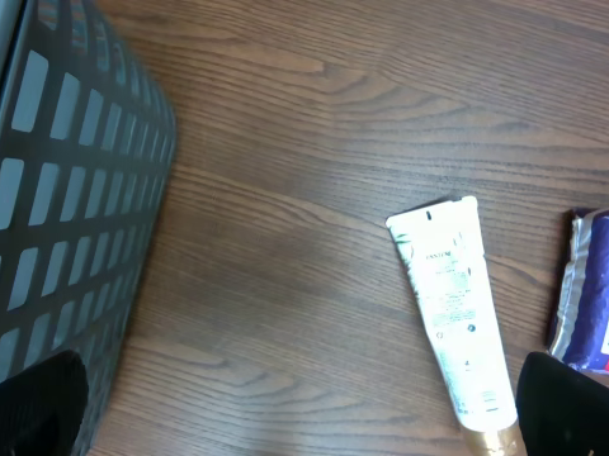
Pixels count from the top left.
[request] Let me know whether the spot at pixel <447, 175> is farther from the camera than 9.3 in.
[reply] Yes
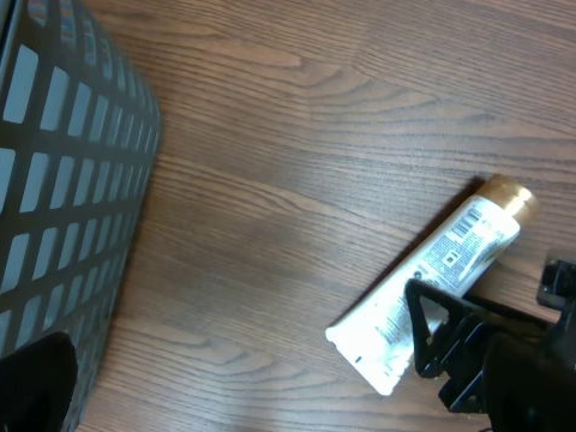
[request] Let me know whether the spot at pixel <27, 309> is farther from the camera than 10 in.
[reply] No
